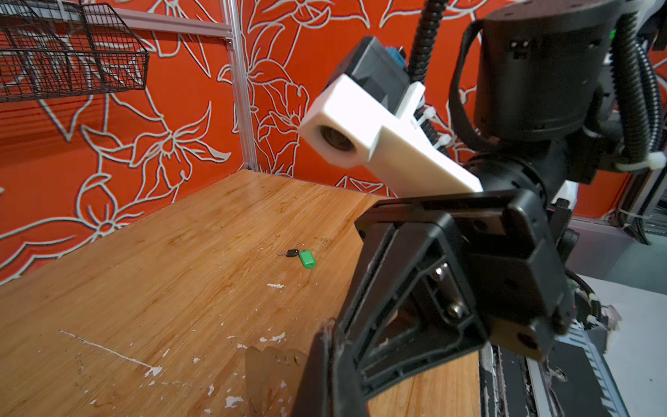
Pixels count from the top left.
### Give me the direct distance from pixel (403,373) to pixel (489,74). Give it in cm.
16 centimeters

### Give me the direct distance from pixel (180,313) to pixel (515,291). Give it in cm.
41 centimeters

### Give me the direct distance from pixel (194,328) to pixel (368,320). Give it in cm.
34 centimeters

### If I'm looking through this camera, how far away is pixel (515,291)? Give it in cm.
11 centimeters

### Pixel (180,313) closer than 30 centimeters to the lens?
No

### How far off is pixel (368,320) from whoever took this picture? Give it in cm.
11 centimeters

